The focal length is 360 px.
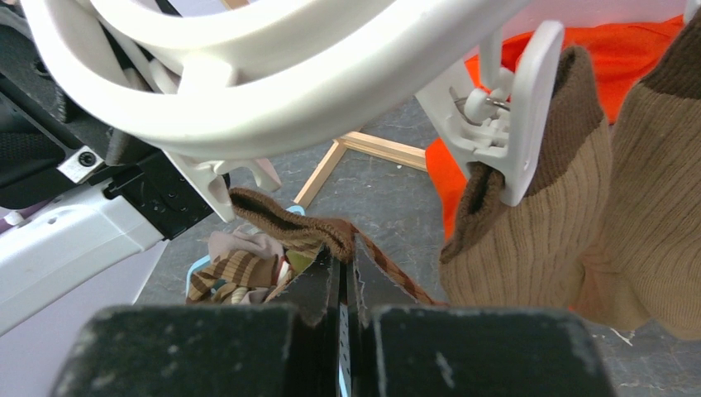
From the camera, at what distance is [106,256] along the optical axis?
0.802ft

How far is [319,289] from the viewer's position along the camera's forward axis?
0.283 ft

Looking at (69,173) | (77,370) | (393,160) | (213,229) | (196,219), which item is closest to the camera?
(77,370)

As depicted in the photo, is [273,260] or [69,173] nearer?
[69,173]

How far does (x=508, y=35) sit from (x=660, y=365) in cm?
41.6

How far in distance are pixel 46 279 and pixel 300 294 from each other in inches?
9.47

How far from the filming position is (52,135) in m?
0.190

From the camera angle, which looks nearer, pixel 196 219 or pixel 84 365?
pixel 84 365

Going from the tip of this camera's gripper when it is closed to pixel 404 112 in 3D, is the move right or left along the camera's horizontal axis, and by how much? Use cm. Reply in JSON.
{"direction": "right", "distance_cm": 9.6}

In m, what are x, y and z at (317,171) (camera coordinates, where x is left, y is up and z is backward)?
(0.053, 0.047, -0.600)

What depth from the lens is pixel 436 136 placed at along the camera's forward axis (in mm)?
546

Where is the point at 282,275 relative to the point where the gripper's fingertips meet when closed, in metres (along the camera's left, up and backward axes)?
(0.082, -0.077, -0.298)

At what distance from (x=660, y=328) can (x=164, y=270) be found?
2.427ft

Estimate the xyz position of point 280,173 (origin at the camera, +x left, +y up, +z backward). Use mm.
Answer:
(128, 50, -673)

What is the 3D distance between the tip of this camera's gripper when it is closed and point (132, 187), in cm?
15.9

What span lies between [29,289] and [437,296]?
0.373 m

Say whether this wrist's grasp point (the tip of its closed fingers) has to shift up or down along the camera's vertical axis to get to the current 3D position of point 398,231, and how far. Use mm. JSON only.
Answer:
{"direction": "down", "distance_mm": 28}

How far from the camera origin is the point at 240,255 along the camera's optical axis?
0.464 metres

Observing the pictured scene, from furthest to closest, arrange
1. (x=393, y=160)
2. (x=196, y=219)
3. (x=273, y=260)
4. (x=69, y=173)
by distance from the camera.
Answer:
(x=393, y=160)
(x=273, y=260)
(x=196, y=219)
(x=69, y=173)

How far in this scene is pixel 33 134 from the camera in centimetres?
18.9

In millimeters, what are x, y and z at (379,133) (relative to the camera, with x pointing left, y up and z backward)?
(-53, 112, -606)

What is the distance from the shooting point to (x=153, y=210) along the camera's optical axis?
0.793 feet

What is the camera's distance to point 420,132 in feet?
1.852

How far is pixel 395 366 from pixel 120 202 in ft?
0.814

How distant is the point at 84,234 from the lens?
0.749 feet

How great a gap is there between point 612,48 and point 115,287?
93.5cm

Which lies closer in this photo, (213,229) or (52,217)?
(52,217)
